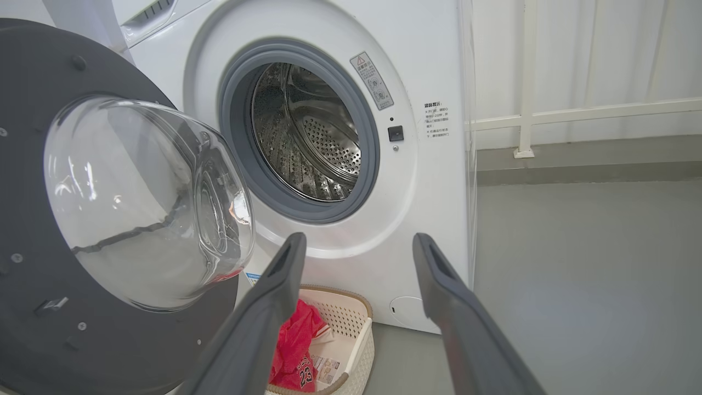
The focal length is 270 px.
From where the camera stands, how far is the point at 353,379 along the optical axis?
420 mm

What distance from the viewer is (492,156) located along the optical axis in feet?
3.467

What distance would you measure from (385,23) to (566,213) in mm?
847

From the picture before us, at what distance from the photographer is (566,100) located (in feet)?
2.966

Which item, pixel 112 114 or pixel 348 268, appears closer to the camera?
pixel 112 114

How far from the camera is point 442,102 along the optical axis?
327mm

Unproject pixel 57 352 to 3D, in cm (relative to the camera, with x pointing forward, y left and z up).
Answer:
(18.7, 21.8, -11.8)

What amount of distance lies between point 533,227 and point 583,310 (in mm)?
301

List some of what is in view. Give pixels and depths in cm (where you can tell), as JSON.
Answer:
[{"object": "white washing machine", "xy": [433, 181], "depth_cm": 38.0}, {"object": "red clothes", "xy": [296, 350], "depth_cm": 50.2}, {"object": "cream basket", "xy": [351, 334]}, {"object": "white railing", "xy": [575, 112], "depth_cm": 88.7}]

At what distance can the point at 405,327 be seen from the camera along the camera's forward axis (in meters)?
0.567

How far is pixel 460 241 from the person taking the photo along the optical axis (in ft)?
1.338

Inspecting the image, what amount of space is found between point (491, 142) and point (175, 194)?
1.094 m

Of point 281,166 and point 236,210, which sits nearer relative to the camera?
point 236,210

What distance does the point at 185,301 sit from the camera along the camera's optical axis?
318 mm

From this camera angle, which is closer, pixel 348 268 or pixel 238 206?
pixel 238 206

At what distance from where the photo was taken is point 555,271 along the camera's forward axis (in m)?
0.630

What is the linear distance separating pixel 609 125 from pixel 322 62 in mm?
1183

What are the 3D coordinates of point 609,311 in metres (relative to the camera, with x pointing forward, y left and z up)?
(0.510, -0.523, -0.233)
